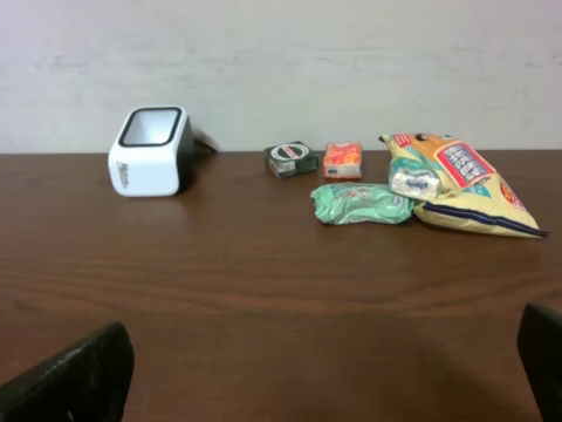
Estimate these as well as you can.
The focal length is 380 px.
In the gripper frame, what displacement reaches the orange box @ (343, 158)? Right 3.5 cm / down 7.7 cm / forward 41.4 cm.
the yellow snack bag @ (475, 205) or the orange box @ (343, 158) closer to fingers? The yellow snack bag.
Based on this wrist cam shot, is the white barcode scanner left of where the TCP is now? Yep.
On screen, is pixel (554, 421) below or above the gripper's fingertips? Below.
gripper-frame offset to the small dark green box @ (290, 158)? Left 3.6 cm / down 8.2 cm / forward 42.9 cm.
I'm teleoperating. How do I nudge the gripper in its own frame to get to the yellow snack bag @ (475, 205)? Right 15.9 cm / down 8.2 cm / forward 27.5 cm.
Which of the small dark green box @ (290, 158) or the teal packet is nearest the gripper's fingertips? The teal packet.
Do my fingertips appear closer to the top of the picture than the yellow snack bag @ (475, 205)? Nope.
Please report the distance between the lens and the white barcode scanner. 46.6 cm.
